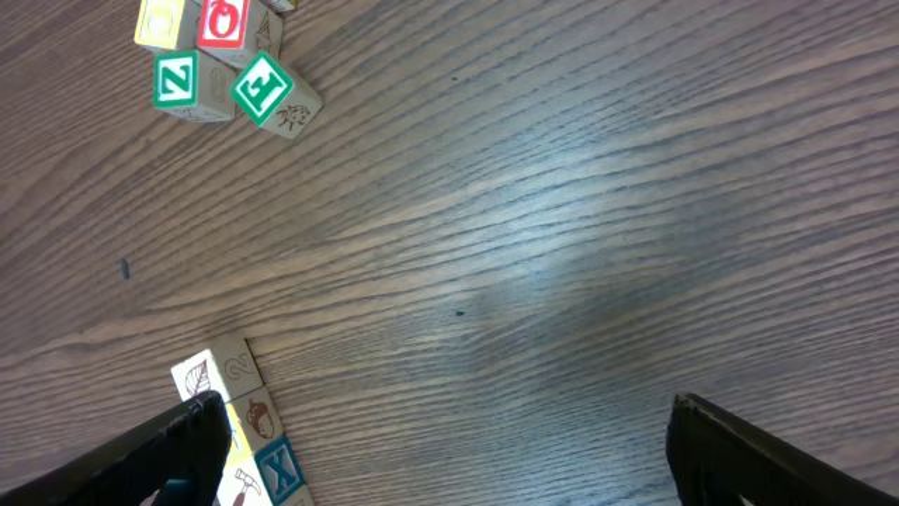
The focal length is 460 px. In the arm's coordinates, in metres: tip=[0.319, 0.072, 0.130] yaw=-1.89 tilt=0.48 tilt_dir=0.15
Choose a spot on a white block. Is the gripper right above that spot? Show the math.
White block: at (219, 370)
Going straight down, the gripper lands at: (510, 320)
Gap right in the image ≈ -0.151 m
Gap up in the image ≈ -0.029 m
Image right, in the arm's axes = (cos(yaw), sin(yaw)) = (cos(-1.89), sin(-1.89)) = (-0.314, -0.949)
Image up, in the arm's axes = (-sin(yaw), cos(yaw)) = (0.949, -0.314)
Move = gap right × image right + gap up × image up = -0.151 × (-0.314, -0.949) + (-0.029) × (0.949, -0.314) = (0.020, 0.152) m
New position = tip + move = (0.319, 0.072) + (0.020, 0.152) = (0.339, 0.224) m
Distance to move = √(0.020² + 0.152²) = 0.153 m
Lined up (within 0.02 m)? 0.153 ≥ 0.02, so no
